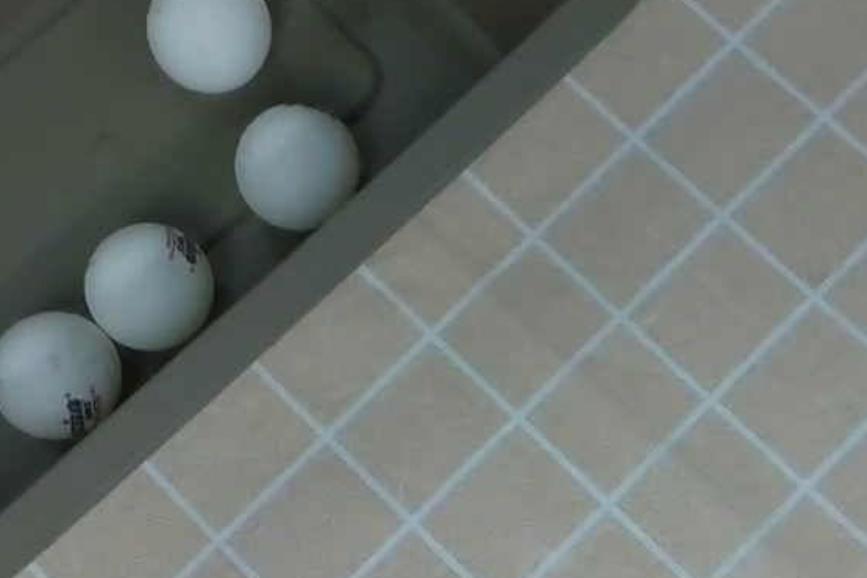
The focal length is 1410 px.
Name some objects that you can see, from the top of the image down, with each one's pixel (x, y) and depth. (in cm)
1. white ping pong ball: [296, 166], 44.2 cm
2. white ping pong ball: [149, 288], 43.4 cm

